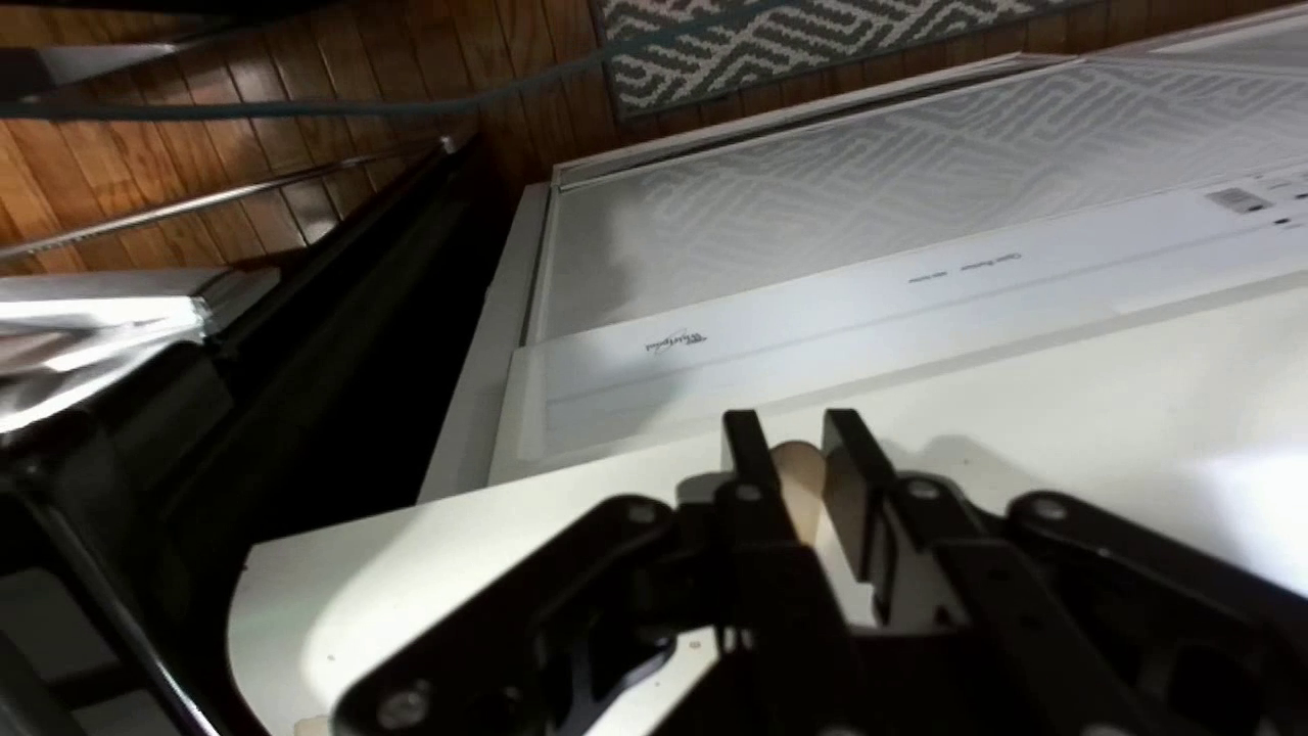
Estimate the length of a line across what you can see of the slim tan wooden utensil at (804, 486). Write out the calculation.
True span ≈ 2.4 cm
Opposite edges: (794, 441), (817, 537)
Apparent span = √((817 − 794)² + (537 − 441)²) = 99 px
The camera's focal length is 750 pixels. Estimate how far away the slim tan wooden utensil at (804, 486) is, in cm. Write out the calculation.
Distance = focal length × true span ÷ apparent span = 750 × 2.4 ÷ 99 = 18.2 cm
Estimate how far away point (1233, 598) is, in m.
0.10
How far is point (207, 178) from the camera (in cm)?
101.7
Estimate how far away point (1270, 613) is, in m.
0.10
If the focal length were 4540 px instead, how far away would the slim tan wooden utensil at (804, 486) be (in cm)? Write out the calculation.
Distance = focal length × true span ÷ apparent span = 4540 × 2.4 ÷ 99 = 110.1 cm
